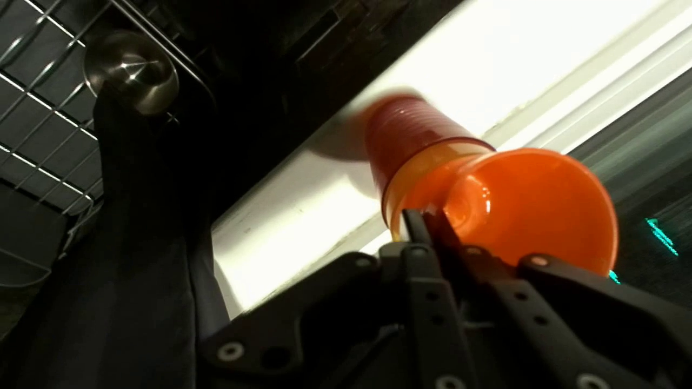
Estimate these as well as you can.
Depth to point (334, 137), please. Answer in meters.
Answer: 0.299 m, roughly.
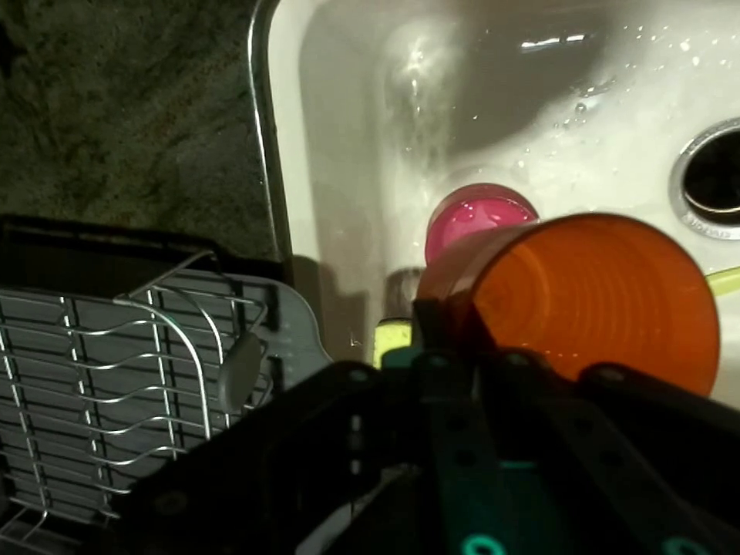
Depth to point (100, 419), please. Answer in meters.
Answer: 0.514 m, roughly.
